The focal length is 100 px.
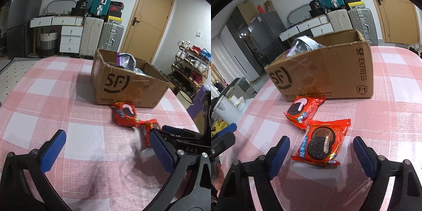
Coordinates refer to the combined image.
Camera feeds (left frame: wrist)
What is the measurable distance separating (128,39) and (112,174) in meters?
3.07

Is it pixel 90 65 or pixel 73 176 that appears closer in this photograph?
pixel 73 176

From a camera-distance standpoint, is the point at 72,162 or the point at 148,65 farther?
the point at 148,65

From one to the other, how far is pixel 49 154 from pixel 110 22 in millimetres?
2173

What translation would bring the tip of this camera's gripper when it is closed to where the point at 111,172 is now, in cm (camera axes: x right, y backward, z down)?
(0.8, -2.7, 9.5)

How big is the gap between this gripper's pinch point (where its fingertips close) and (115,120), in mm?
129

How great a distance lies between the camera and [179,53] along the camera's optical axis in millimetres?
1646

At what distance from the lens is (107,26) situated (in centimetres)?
150.1

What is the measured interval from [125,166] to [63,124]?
16.2 cm

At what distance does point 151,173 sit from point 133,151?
0.232ft

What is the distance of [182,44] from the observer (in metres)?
1.55

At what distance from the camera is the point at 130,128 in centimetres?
25.1

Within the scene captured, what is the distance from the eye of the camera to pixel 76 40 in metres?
1.62

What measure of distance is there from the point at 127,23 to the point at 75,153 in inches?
119.08

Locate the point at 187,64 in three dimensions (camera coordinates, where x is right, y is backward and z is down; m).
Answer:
(1.965, -1.642, -0.973)

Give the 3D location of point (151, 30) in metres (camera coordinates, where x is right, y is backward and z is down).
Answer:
(1.392, -2.141, -2.276)

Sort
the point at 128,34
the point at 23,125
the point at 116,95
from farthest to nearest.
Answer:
1. the point at 128,34
2. the point at 116,95
3. the point at 23,125

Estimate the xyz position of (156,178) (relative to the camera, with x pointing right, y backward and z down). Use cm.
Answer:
(11.0, -15.5, 16.2)

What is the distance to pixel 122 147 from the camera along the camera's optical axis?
0.21 meters

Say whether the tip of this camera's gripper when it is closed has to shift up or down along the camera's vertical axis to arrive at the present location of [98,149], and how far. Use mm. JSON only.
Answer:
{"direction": "down", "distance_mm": 59}

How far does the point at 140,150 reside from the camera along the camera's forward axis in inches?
8.09

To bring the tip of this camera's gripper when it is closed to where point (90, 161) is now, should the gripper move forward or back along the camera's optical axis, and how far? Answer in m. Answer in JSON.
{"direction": "forward", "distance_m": 0.036}

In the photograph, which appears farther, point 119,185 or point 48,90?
point 48,90

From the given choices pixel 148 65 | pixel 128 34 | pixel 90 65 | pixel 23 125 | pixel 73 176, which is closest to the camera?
pixel 73 176

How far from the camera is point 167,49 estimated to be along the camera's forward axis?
2310 millimetres

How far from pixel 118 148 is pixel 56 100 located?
0.21 metres

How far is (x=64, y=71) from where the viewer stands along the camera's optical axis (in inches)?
15.13
